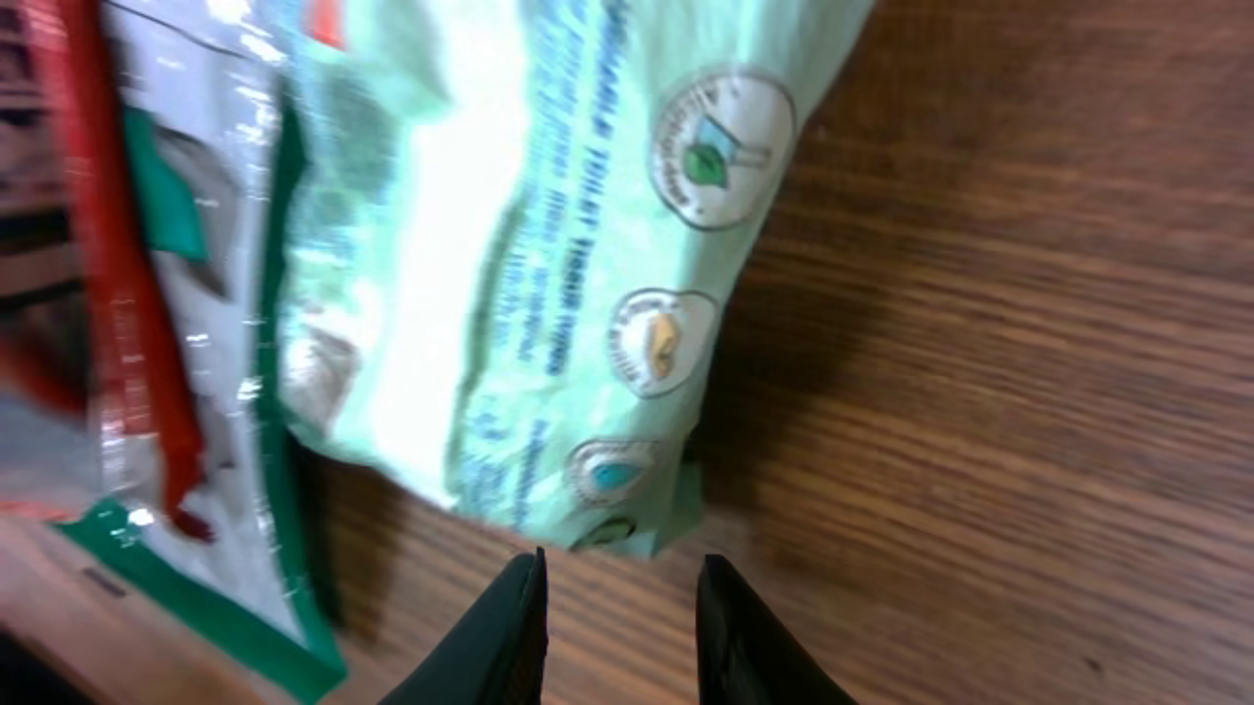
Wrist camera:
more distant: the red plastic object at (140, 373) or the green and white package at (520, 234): the red plastic object
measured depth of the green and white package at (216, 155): 9.4cm
